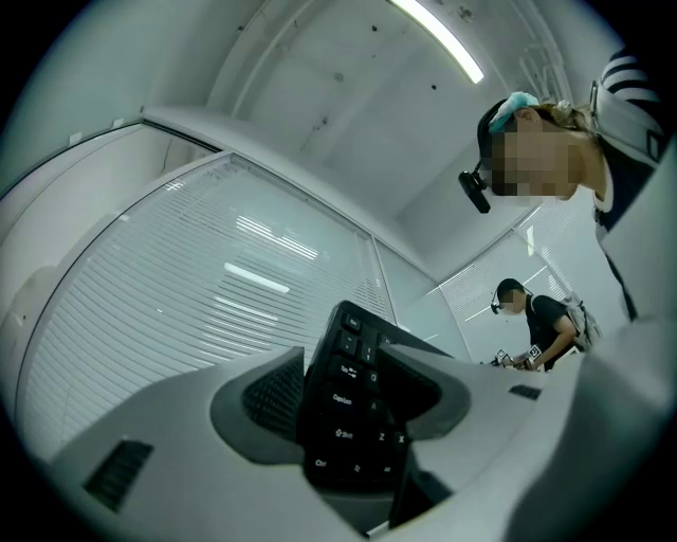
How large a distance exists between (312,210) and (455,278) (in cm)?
181.6

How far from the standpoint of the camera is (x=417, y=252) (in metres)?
1.993

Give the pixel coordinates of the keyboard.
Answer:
[353,407]

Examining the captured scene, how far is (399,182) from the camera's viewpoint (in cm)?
217.5

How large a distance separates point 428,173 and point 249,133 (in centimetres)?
244.3

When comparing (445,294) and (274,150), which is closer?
(274,150)

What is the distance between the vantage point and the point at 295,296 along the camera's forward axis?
1.794 feet

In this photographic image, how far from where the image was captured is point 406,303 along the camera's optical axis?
3.328 ft

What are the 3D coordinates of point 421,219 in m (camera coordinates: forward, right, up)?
(2.289, 1.277, 0.794)

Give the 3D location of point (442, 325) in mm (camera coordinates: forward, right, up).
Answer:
(1197, 882, -479)

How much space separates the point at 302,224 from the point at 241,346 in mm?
681

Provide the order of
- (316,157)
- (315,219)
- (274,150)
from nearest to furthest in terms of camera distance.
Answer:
(315,219), (274,150), (316,157)

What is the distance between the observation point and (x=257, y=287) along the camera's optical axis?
0.472 m

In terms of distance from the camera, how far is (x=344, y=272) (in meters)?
0.821

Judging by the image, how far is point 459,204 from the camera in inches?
72.67

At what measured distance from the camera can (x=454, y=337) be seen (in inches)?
48.19

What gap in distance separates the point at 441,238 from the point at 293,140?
91.34 inches

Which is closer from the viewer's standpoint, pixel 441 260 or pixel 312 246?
pixel 312 246
